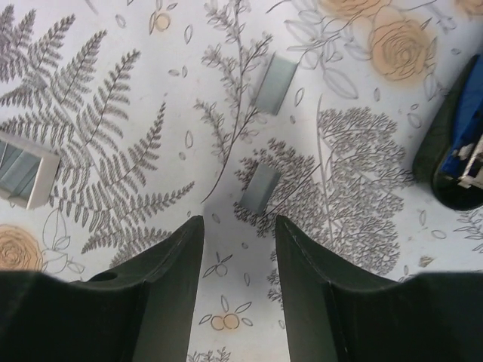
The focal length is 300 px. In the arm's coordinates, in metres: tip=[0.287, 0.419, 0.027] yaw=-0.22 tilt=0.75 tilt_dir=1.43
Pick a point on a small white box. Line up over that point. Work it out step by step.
Small white box: at (41, 176)
Going straight down, the gripper lands at: (240, 218)
Error right in the image ≈ -0.105 m
Error up in the image ≈ 0.023 m
Image right, in the arm's axes = (cos(yaw), sin(yaw)) = (cos(-0.22), sin(-0.22)) = (0.976, -0.218)
Image up, in the arm's axes = (-sin(yaw), cos(yaw)) = (0.218, 0.976)
Move = error right * image right + error up * image up = -0.105 * (0.976, -0.218) + 0.023 * (0.218, 0.976) = (-0.097, 0.045) m
Goal = tip + move = (0.287, 0.419) + (-0.097, 0.045) = (0.190, 0.464) m
Length of the move = sqrt((-0.097)^2 + 0.045^2) = 0.107 m
Lined up already (within 0.02 m)? 0.107 >= 0.02, so no
